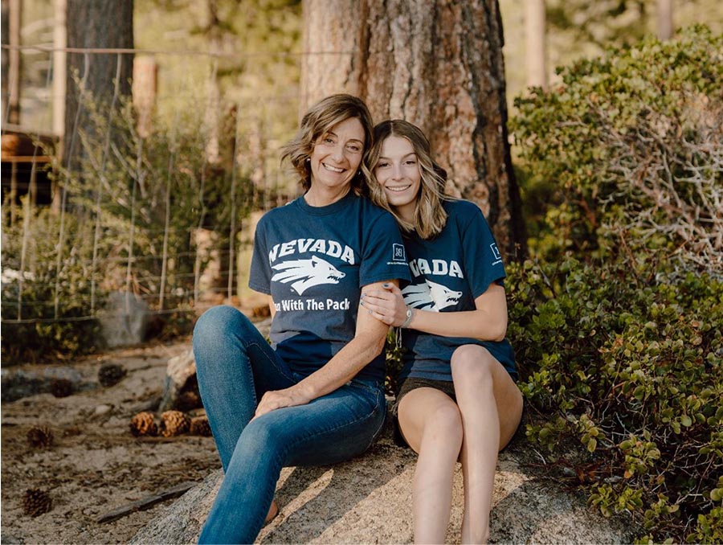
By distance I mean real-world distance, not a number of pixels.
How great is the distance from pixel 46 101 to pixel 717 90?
4.20m

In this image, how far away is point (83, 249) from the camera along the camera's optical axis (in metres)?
5.74

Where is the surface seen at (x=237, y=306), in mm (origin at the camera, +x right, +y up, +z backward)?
(-969, -267, -6336)

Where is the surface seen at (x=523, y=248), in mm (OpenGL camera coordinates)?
(851, 125, -4266)

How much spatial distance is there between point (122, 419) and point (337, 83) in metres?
2.34

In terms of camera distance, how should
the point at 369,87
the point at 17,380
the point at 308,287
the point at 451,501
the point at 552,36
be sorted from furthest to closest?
the point at 552,36
the point at 17,380
the point at 369,87
the point at 308,287
the point at 451,501

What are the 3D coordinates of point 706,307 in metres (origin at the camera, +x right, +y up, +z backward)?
(1.36, -0.14, -3.20)

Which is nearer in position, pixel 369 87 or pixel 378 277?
pixel 378 277

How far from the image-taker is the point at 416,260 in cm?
287

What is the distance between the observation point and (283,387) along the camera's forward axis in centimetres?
275

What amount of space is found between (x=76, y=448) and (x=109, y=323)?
6.14ft

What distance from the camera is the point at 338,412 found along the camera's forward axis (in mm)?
2541

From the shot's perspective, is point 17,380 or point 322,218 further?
point 17,380

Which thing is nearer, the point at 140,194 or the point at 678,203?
the point at 678,203

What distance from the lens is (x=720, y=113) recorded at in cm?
428

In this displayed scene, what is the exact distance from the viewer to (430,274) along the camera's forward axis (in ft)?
9.30

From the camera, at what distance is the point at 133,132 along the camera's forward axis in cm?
603

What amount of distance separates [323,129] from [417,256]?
0.56 meters

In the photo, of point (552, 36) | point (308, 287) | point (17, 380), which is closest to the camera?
point (308, 287)

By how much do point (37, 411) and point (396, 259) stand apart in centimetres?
299

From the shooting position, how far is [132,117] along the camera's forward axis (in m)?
6.47

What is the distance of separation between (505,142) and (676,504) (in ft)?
7.31

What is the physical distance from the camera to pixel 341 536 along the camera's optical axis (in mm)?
2482
